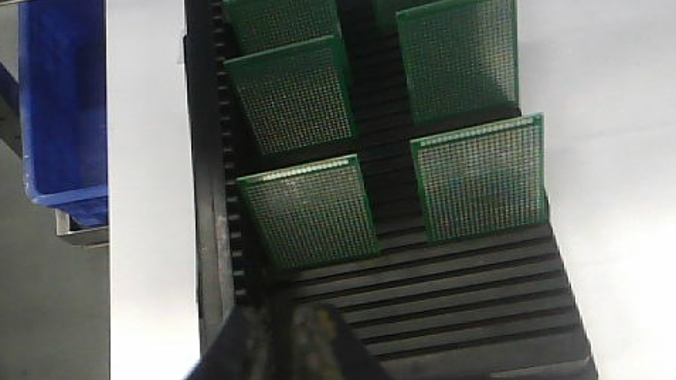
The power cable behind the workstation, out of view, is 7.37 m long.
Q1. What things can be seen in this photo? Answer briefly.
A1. Green perforated boards, black slotted rack, blue bin, white surface, gripper

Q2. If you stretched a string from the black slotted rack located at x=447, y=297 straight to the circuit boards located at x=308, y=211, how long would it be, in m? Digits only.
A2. 0.085

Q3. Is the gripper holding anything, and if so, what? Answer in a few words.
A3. Nothing that can be seen

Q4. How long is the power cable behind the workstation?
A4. 7.37 m

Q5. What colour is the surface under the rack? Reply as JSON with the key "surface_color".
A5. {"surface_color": "white"}

